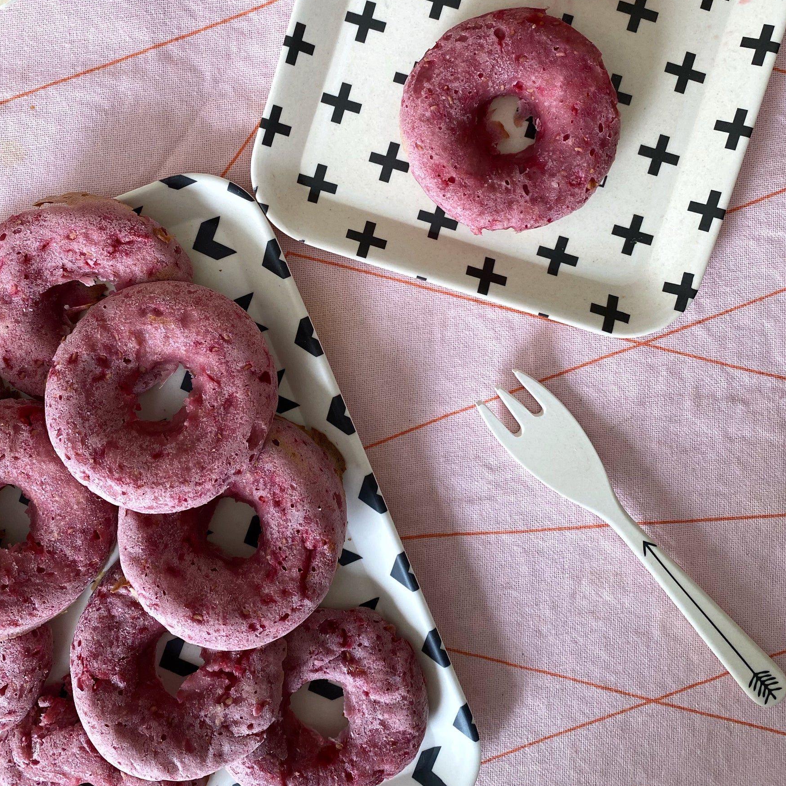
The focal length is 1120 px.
> Does the baked raspberry donut at (142, 363) lie beyond 600 mm of the camera? Write 1 for yes and 0 for no.
0
> So how far away from us is the spot at pixel (770, 617) in this picture? (in mm) Leave out the unit.
382
> Range to the white plastic fork? (in mm) Leave out the unit.
370
